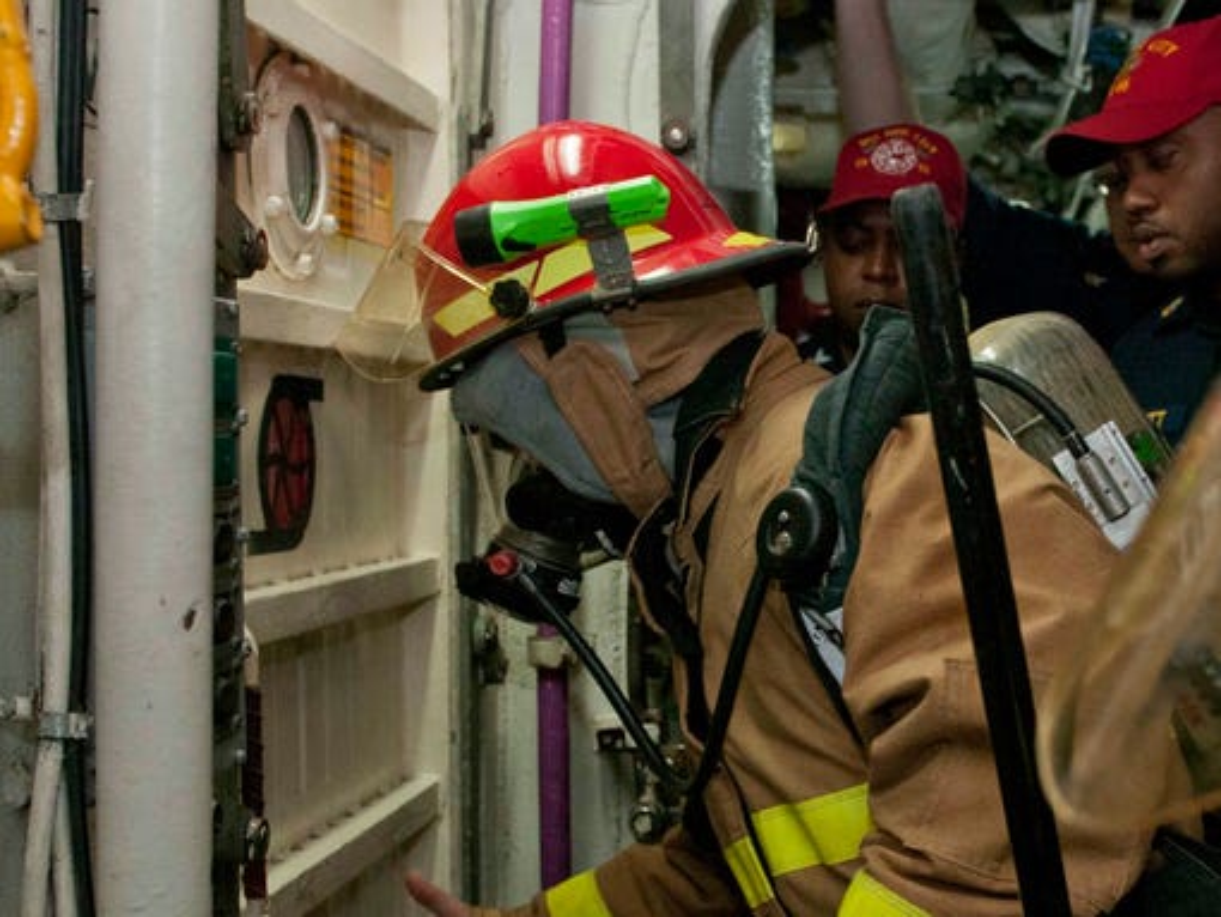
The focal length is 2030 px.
Next: overall length of the red fire helmet. I need it in cm. Digits only. Answer: 34
The black breathing mask width? I need it in cm. Digits only. Answer: 16
what length is the helmet brim
I need it in cm. Digits only. Answer: 36
